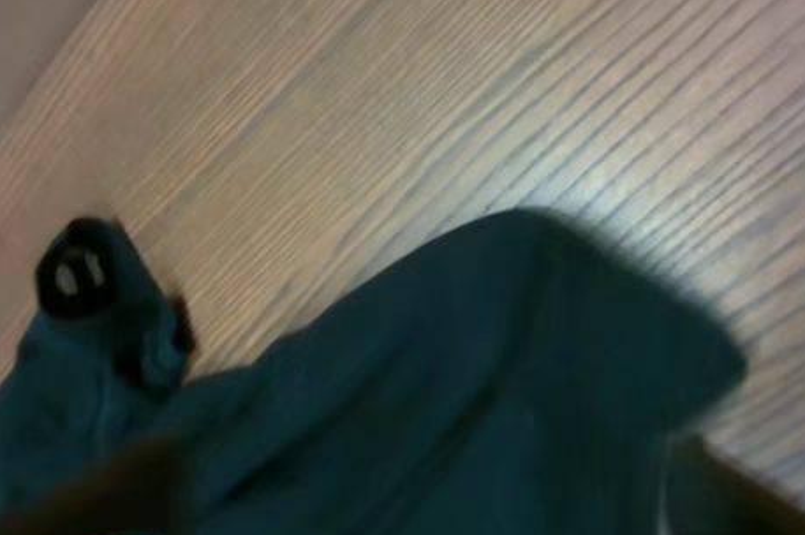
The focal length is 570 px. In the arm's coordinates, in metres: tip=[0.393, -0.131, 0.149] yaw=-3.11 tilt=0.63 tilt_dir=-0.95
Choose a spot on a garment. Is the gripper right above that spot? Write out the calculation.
Garment: at (439, 432)
Spot straight below the gripper: (558, 363)
Error right in the image ≈ -0.052 m
Error up in the image ≈ -0.032 m
Image right, in the arm's axes = (cos(yaw), sin(yaw)) = (cos(-3.11), sin(-3.11)) = (-1.000, -0.032)
Image up, in the arm's axes = (-sin(yaw), cos(yaw)) = (0.032, -1.000)
Move = error right * image right + error up * image up = -0.052 * (-1.000, -0.032) + (-0.032) * (0.032, -1.000) = (0.051, 0.034) m
Goal = tip + move = (0.393, -0.131) + (0.051, 0.034) = (0.444, -0.097) m
Length of the move = sqrt(0.051^2 + 0.034^2) = 0.061 m
Lined up (within 0.02 m)? 0.061 >= 0.02, so no
